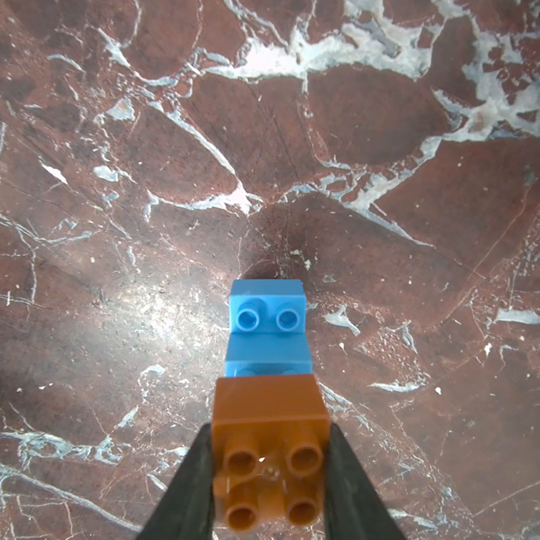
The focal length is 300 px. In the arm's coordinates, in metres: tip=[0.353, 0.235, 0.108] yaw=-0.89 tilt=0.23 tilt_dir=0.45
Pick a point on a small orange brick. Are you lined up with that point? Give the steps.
Small orange brick: at (271, 421)
Going straight down, the gripper lands at: (269, 438)
Error right in the image ≈ -0.001 m
Error up in the image ≈ 0.015 m
Image right, in the arm's axes = (cos(yaw), sin(yaw)) = (cos(-0.89), sin(-0.89)) = (0.629, -0.777)
Image up, in the arm's axes = (-sin(yaw), cos(yaw)) = (0.777, 0.629)
Move = error right × image right + error up × image up = -0.001 × (0.629, -0.777) + 0.015 × (0.777, 0.629) = (0.011, 0.010) m
Goal = tip + move = (0.353, 0.235) + (0.011, 0.010) = (0.364, 0.245) m
Length of the move = √(0.011² + 0.010²) = 0.015 m
Lined up (within 0.02 m)? 0.015 < 0.02, so yes
